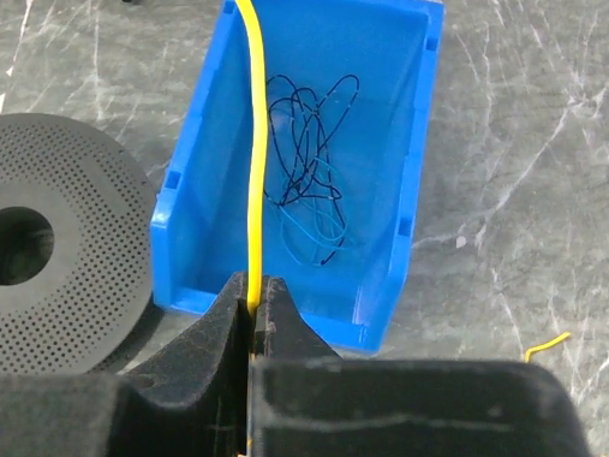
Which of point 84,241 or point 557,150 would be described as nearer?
point 84,241

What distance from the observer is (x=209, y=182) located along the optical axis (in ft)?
1.24

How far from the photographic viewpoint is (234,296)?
4.74 inches

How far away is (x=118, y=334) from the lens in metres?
0.32

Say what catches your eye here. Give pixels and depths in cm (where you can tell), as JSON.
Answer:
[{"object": "thin yellow cable", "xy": [258, 118]}, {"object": "blue bin", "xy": [183, 178], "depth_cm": 31.3}]

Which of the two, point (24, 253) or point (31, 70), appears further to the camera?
point (31, 70)

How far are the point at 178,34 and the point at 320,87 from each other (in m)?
0.15

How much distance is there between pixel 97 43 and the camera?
1.560ft

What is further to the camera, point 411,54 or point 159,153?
point 159,153

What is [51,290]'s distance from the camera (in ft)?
1.09

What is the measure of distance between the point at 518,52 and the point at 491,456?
53.3 centimetres

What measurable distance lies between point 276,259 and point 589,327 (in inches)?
9.75

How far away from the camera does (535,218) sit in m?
0.44

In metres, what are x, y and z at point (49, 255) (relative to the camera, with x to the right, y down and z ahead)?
(-0.187, 0.020, 0.372)

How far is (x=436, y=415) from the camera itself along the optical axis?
0.106ft

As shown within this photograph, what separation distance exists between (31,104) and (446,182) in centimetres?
37.0

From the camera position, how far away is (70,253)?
0.34m

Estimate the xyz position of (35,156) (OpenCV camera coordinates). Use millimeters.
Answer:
(-192, -51, 362)
